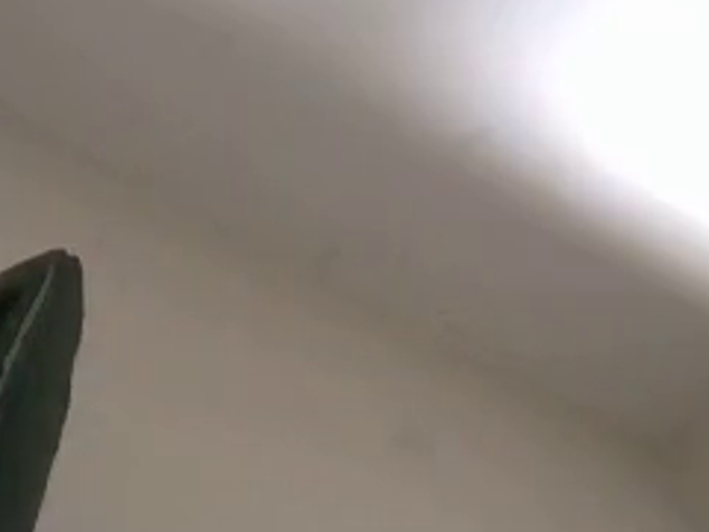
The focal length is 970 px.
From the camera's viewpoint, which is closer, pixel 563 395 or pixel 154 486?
pixel 154 486

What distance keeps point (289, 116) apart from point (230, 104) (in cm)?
1.6

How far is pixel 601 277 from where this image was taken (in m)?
0.28

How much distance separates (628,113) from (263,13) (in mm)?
97

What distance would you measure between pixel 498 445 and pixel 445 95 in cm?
9.4

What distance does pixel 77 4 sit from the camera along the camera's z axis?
24.3cm

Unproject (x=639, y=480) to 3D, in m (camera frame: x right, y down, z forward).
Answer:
(0.084, 0.063, 0.277)

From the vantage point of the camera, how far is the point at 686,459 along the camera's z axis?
0.29 metres

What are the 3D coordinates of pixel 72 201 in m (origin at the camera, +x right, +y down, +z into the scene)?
(-0.069, -0.015, 0.238)

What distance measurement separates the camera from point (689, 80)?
0.24 m

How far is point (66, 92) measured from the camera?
252mm

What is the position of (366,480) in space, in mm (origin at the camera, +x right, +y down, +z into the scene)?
(3, 49, 216)

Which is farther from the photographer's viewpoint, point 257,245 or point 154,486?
point 257,245

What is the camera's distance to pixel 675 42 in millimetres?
239

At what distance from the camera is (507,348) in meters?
0.29

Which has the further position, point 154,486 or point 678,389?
point 678,389

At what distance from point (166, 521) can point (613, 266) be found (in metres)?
0.16

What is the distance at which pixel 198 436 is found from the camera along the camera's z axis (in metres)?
0.20

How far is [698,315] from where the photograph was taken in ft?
0.94

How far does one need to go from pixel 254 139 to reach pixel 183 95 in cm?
2.1

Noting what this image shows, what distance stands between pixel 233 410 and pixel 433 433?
0.06 metres
